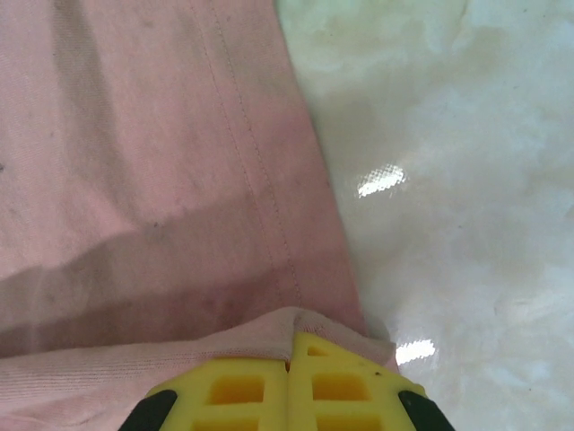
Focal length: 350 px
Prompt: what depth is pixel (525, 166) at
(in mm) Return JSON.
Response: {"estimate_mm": 112}

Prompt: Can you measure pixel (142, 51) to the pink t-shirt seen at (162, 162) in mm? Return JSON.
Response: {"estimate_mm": 37}

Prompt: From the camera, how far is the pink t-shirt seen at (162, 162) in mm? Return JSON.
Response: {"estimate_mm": 120}

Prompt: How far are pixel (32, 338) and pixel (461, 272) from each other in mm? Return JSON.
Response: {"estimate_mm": 152}

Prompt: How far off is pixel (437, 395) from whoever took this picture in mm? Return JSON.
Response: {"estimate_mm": 121}

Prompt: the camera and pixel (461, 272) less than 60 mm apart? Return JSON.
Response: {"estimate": false}

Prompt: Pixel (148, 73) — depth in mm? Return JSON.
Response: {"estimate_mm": 118}

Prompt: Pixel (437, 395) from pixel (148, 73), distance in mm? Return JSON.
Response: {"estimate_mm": 148}

